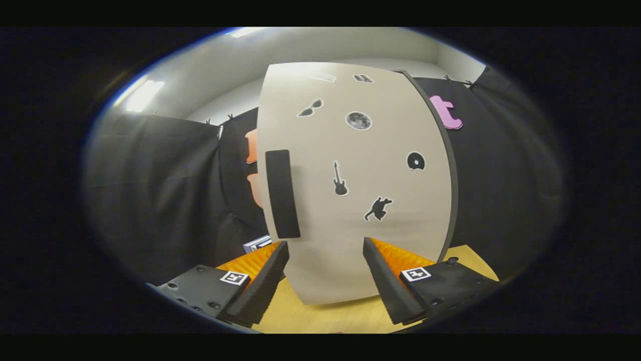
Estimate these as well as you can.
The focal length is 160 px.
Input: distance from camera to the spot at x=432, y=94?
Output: about 24.2 inches
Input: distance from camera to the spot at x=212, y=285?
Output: about 2.4 inches
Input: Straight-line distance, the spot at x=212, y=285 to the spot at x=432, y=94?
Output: about 42.4 inches
